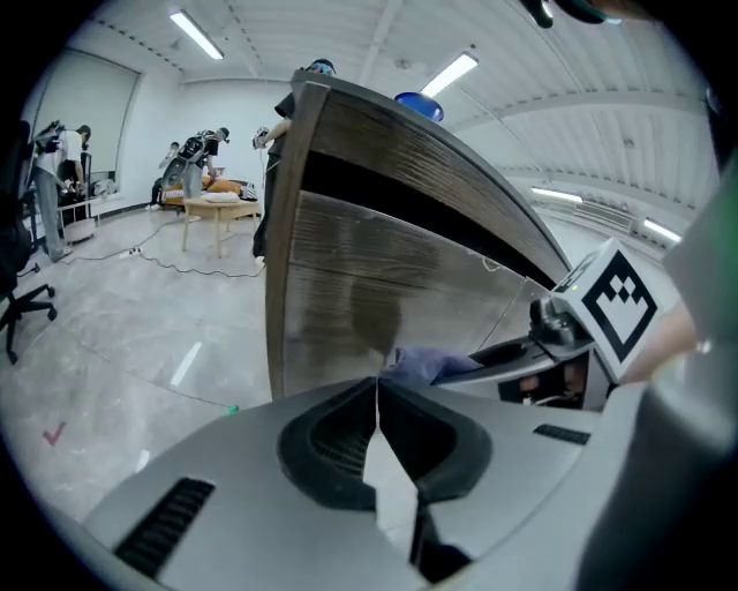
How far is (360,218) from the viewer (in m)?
0.14

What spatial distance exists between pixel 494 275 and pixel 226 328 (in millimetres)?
1031

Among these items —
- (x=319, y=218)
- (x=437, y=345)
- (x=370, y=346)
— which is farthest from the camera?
(x=437, y=345)

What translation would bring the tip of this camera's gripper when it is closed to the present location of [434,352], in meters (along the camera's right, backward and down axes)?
(0.048, -0.039, -0.002)

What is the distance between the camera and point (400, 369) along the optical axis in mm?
132

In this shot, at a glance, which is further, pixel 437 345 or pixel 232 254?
pixel 232 254

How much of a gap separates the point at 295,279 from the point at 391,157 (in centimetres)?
13.2

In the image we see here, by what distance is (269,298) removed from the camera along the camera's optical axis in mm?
150

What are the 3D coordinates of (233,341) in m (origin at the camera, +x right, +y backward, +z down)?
(-0.637, -0.665, 0.209)

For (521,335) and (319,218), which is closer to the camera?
(319,218)

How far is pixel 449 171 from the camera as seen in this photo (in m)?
0.13

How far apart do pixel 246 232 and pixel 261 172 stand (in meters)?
1.51

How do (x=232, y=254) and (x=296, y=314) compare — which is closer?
(x=296, y=314)

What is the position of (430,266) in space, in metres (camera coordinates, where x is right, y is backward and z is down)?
(0.063, -0.183, -0.032)

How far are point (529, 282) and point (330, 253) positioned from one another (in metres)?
0.36

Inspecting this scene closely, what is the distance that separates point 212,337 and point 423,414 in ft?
3.12

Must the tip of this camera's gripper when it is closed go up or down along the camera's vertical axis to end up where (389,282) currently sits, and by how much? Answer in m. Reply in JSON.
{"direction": "up", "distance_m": 0.067}

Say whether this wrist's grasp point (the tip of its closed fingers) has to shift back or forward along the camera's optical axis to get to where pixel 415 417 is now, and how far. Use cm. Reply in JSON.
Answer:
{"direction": "back", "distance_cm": 4.1}

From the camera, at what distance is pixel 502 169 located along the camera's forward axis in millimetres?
2954

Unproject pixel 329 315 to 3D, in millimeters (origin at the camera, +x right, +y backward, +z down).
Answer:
(-45, -179, 21)

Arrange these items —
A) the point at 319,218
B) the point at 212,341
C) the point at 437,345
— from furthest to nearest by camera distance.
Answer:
the point at 212,341 → the point at 437,345 → the point at 319,218

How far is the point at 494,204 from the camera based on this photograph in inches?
6.43

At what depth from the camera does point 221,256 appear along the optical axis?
4.098 feet

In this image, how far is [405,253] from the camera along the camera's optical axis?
0.17 meters

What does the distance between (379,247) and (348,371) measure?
0.580 feet

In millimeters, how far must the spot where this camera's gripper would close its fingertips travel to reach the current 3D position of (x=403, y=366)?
29

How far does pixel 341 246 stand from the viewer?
0.479ft
